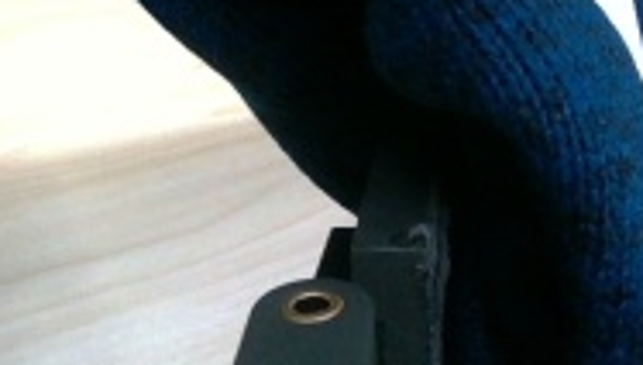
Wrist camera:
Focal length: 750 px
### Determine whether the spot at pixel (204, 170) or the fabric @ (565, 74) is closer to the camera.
fabric @ (565, 74)

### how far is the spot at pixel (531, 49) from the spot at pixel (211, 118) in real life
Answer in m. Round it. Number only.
0.31

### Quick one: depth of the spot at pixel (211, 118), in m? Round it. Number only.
0.37

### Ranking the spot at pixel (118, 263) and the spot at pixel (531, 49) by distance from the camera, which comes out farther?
spot at pixel (118, 263)

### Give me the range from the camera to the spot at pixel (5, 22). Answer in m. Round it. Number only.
0.37

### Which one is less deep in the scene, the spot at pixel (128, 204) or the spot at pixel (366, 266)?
spot at pixel (366, 266)

